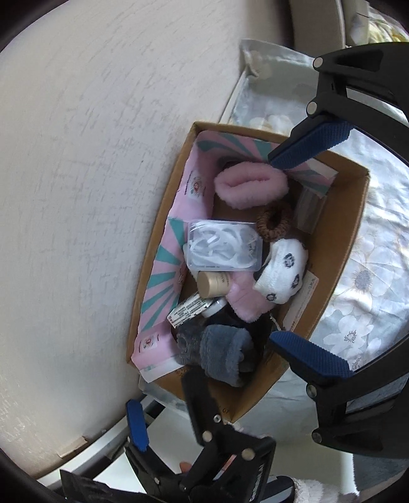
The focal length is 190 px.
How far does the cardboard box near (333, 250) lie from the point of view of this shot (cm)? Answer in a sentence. The depth of the cardboard box near (333, 250) is 14.0 cm.
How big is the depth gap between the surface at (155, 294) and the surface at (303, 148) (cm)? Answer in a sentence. The surface at (155, 294) is more remote from the camera than the surface at (303, 148) by 14.4 cm.
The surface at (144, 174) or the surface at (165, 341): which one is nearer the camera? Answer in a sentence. Of the surface at (144, 174) and the surface at (165, 341), the lower depth value goes to the surface at (144, 174).
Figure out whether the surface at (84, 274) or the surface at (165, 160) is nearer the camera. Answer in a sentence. Of the two, the surface at (165, 160) and the surface at (84, 274), the one nearest the camera is the surface at (84, 274).
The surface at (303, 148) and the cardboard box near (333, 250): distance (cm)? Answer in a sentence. The estimated distance from the cardboard box near (333, 250) to the surface at (303, 148) is 9.9 cm.
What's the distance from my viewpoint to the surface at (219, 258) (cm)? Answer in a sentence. Relative to the camera, the surface at (219, 258) sits at a depth of 21.0 cm.
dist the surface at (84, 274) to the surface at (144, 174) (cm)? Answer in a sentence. distance from the surface at (84, 274) to the surface at (144, 174) is roughly 10.7 cm
